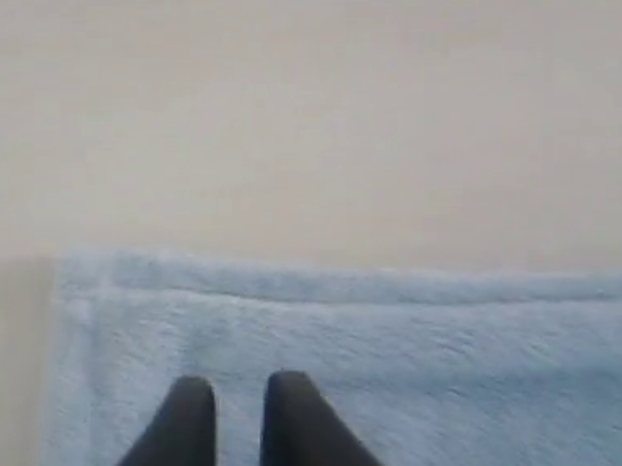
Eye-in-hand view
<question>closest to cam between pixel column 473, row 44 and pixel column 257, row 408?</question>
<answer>Pixel column 257, row 408</answer>
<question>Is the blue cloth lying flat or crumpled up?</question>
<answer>lying flat</answer>
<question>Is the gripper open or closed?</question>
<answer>The gripper is slightly open, with a narrow gap between its fingertips.</answer>
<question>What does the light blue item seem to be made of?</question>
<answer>soft, fuzzy fabric</answer>
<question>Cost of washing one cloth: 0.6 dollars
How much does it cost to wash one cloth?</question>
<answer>0.6 dollars</answer>
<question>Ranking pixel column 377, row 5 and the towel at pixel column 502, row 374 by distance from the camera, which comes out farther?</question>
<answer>Pixel column 377, row 5</answer>
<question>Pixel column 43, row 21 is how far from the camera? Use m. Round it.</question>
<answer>0.34 meters</answer>
